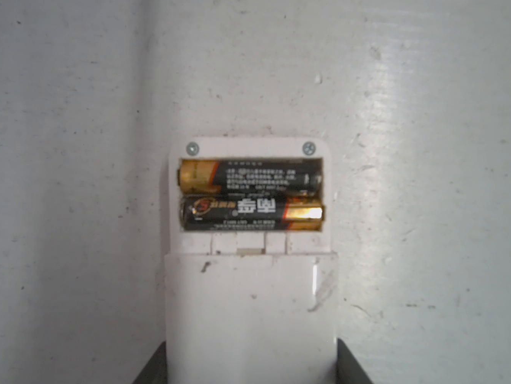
The real width of the battery at pixel 293,178 is roughly 1.1 cm.
The estimated length of the battery at pixel 293,178 is 5.0 cm.
